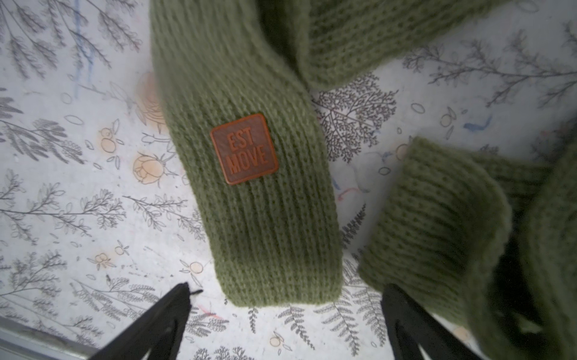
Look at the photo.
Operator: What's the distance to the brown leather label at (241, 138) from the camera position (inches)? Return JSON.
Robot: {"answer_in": 4.0}
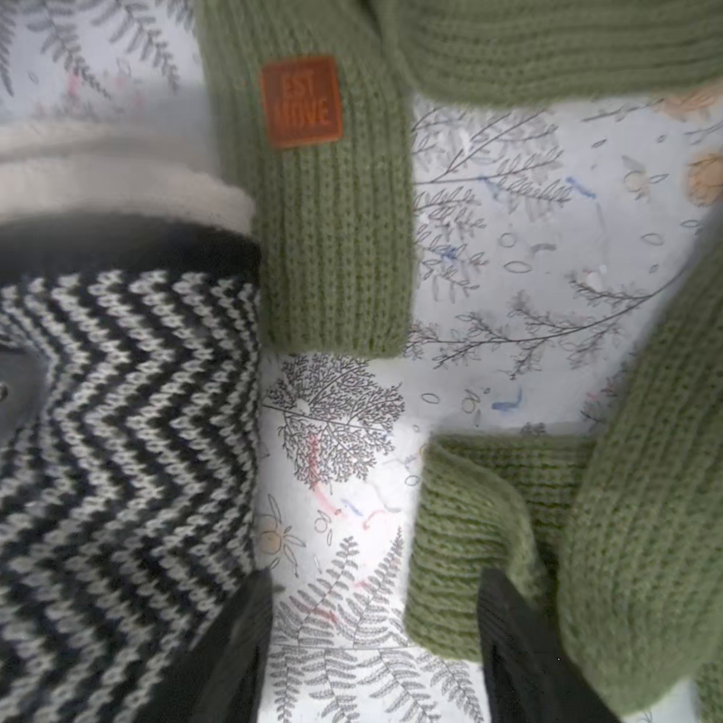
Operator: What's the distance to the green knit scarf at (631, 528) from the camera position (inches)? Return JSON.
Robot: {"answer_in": 5.9}
